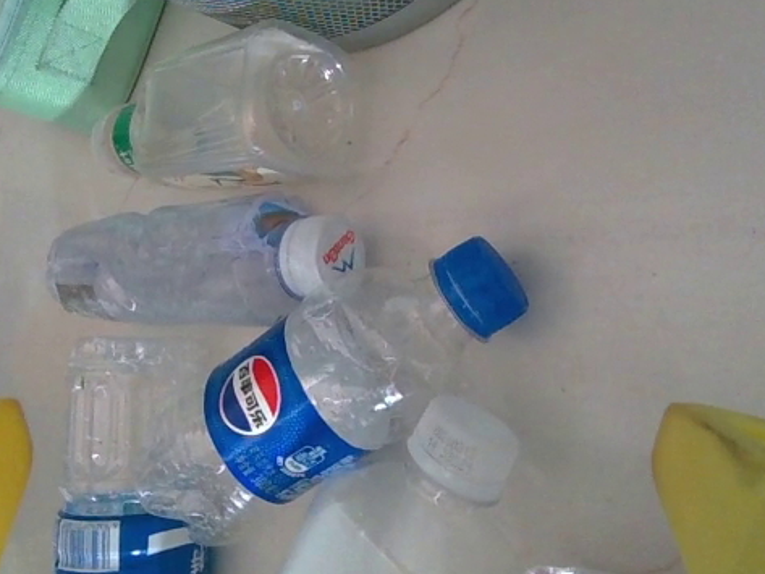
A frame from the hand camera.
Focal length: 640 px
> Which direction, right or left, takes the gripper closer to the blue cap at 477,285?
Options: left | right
right
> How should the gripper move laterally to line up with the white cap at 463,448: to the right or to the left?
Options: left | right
right
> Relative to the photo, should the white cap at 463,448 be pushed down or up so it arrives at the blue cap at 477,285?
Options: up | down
up
